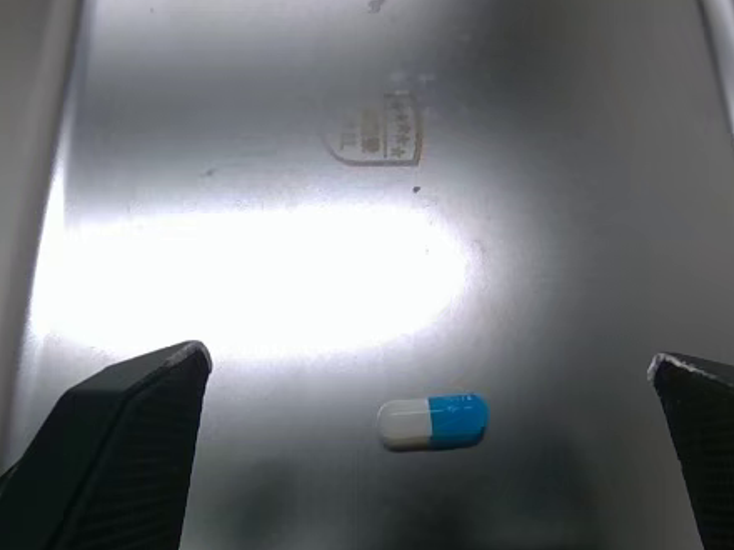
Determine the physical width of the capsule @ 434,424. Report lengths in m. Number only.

0.011

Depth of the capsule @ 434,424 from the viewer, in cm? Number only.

12.4

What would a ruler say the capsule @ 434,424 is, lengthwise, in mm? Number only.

21

